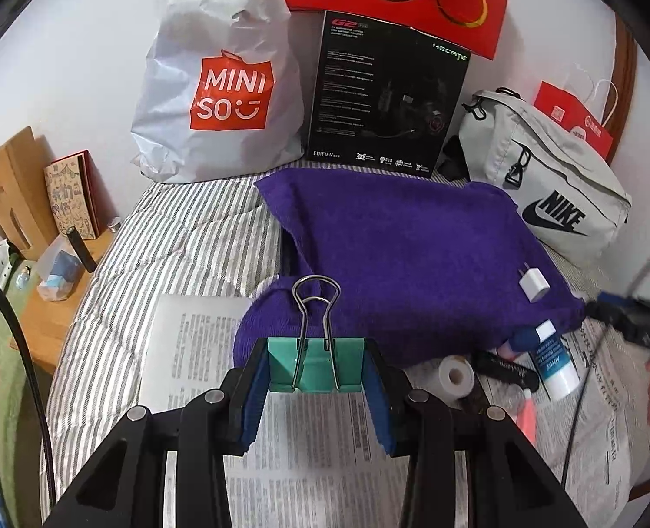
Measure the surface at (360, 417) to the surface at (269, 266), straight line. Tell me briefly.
Straight-line distance, the surface at (360, 417) to the surface at (269, 266): 0.147 metres.
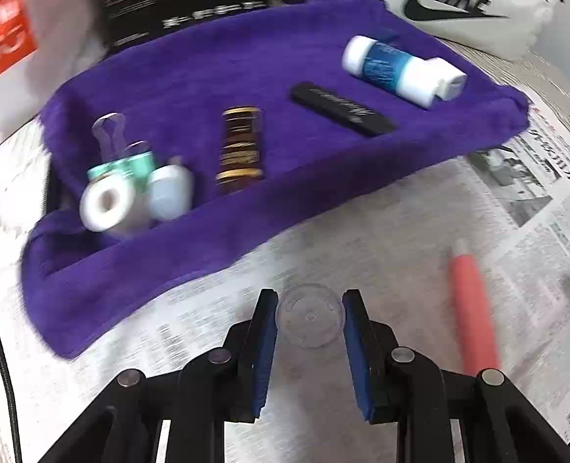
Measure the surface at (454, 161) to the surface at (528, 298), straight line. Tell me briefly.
Straight-line distance, the surface at (454, 161) to the surface at (528, 298): 0.107 metres.
